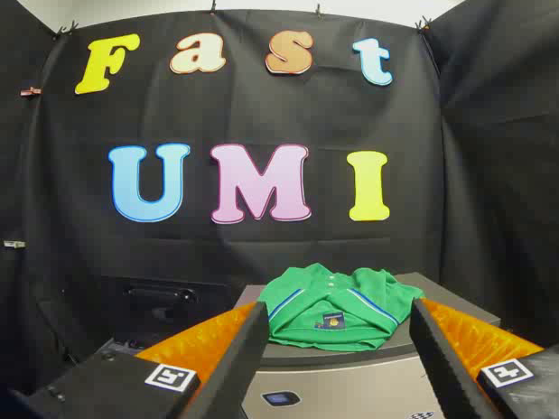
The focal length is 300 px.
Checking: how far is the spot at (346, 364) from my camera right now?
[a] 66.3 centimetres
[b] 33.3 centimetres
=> [b] 33.3 centimetres
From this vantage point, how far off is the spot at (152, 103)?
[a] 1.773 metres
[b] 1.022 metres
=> [b] 1.022 metres
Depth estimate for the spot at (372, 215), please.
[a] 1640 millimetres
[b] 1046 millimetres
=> [b] 1046 millimetres
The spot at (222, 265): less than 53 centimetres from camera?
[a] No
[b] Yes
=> [a] No
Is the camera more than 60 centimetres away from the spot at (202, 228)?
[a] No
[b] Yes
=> [b] Yes
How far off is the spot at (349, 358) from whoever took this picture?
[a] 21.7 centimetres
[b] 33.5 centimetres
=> [b] 33.5 centimetres
